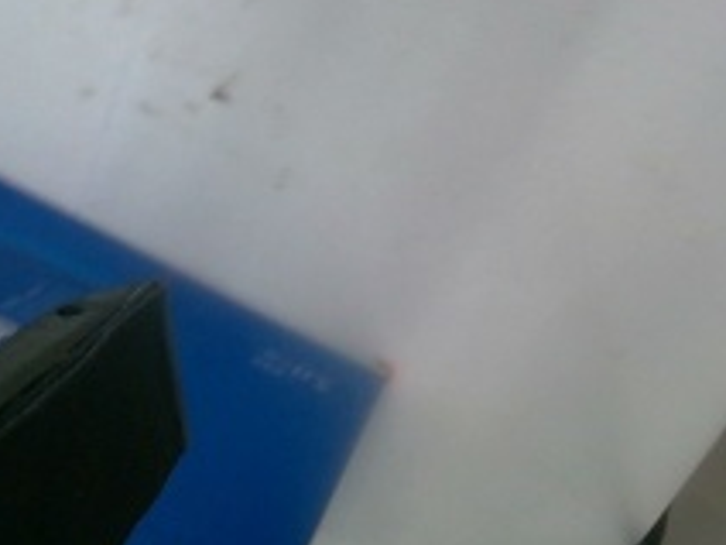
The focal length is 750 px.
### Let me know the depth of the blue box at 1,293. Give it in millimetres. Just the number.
277

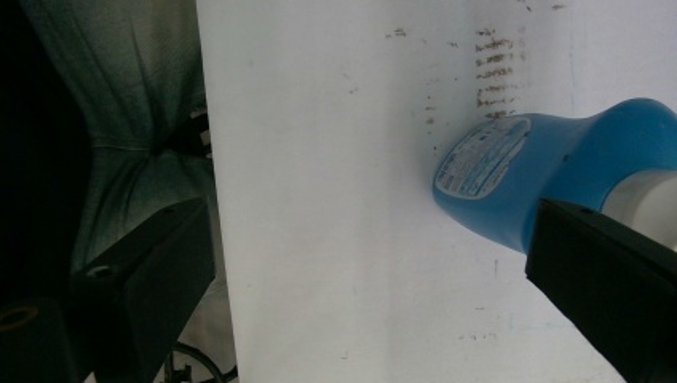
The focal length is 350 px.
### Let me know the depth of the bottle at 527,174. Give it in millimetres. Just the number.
168

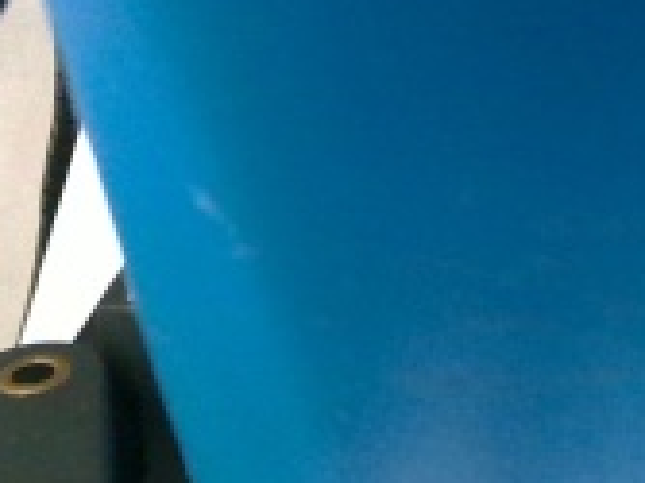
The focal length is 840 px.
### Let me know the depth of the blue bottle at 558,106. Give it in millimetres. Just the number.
39

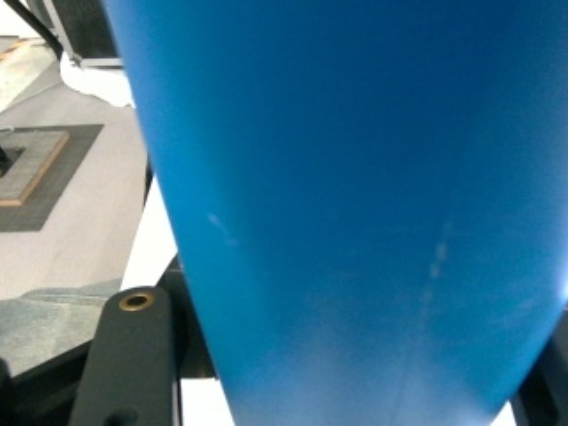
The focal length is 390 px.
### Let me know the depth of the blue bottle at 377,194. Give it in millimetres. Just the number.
42

